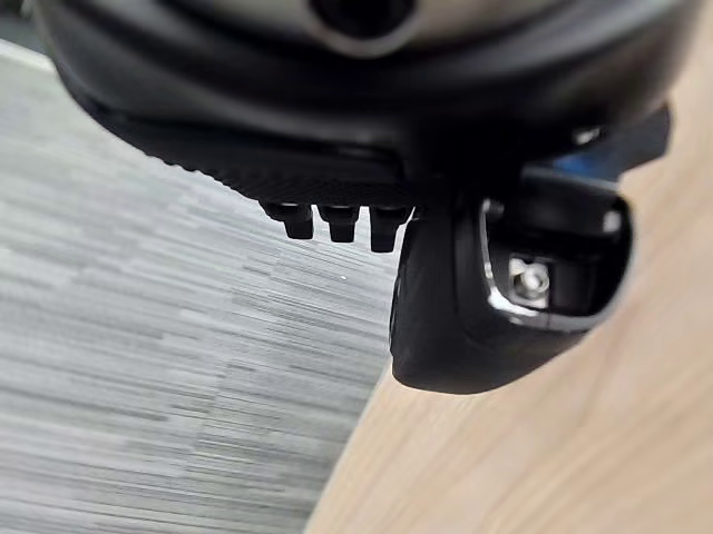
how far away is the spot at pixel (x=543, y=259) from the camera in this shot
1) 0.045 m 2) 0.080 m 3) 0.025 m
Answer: 1
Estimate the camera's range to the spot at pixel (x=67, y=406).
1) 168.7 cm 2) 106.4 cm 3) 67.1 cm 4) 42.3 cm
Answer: 3
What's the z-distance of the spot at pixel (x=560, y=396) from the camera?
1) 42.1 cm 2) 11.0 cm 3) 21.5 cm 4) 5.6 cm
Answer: 2
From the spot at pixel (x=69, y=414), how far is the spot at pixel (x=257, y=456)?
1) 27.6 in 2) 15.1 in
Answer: 2
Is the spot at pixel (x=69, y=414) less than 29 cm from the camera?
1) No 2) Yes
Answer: 1
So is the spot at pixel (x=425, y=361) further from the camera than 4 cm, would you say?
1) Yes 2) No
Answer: 1
